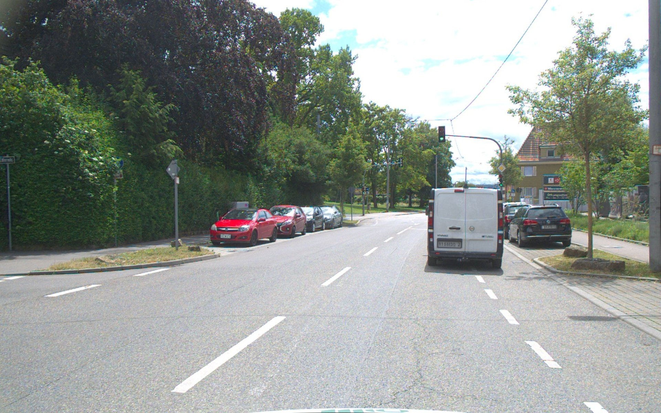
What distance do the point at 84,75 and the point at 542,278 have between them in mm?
20640

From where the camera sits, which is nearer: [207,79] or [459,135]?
[207,79]

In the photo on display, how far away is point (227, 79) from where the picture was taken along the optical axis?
24.8m

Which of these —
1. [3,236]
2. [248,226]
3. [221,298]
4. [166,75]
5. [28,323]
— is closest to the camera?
[28,323]

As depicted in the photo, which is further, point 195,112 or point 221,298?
point 195,112

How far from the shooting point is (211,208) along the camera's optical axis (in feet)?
90.6

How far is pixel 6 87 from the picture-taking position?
1739 cm

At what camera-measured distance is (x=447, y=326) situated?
7325mm

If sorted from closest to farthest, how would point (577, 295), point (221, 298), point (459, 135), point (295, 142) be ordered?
point (221, 298)
point (577, 295)
point (459, 135)
point (295, 142)

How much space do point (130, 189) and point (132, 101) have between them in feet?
11.3

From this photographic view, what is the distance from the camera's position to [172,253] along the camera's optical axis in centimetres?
1661

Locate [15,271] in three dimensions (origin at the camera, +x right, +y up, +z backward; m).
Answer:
(-7.81, -1.59, -13.57)

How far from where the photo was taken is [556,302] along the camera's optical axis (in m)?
9.05

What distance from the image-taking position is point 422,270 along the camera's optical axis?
43.3 ft

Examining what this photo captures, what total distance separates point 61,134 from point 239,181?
14.8 m

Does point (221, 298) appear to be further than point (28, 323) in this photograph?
Yes

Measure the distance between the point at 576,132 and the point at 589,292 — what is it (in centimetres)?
550

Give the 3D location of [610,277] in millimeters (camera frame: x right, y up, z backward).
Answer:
(5724, -1479, -11572)

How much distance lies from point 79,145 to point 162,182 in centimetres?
470

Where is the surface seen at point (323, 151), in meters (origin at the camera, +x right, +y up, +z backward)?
(-0.95, 3.75, -42.45)

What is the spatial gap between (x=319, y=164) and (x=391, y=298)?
33614 millimetres

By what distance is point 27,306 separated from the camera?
9128mm

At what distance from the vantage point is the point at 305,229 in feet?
96.4
